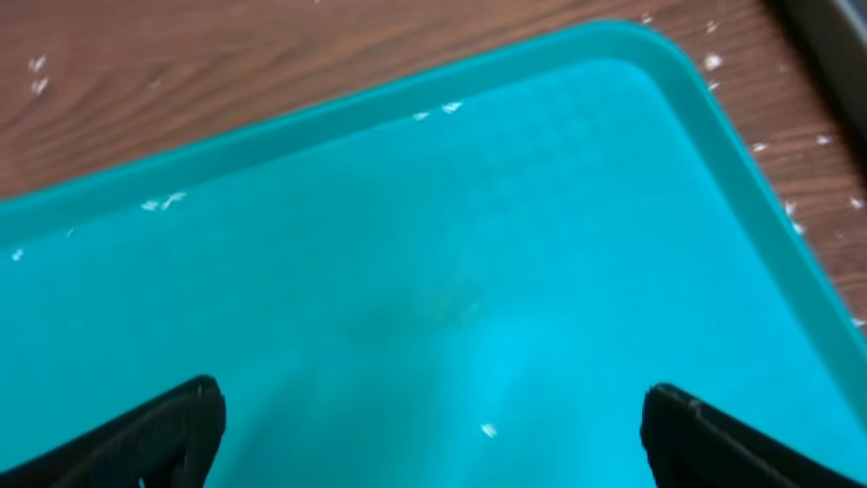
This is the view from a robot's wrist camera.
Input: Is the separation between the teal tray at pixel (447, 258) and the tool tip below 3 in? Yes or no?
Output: No
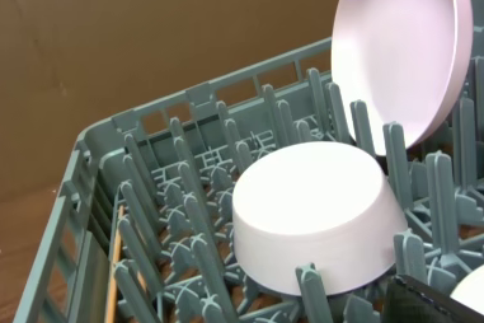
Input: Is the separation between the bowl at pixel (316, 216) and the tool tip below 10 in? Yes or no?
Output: Yes
